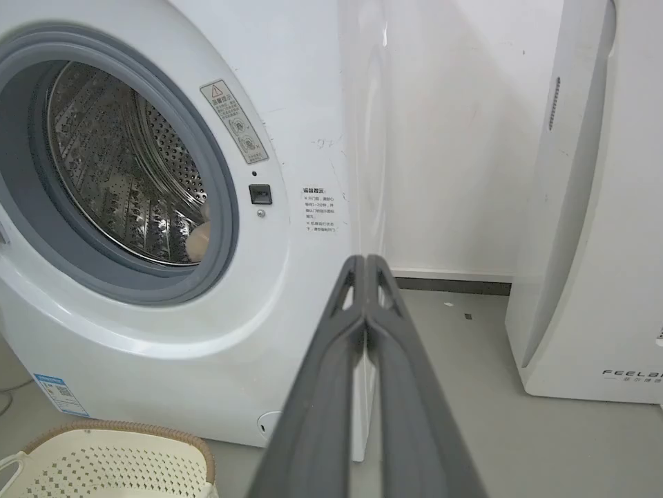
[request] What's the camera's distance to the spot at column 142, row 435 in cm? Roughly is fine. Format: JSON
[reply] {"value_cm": 51}
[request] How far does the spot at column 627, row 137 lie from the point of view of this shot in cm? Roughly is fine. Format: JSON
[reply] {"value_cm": 38}
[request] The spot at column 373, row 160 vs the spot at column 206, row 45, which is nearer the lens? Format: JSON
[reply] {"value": "spot at column 206, row 45"}
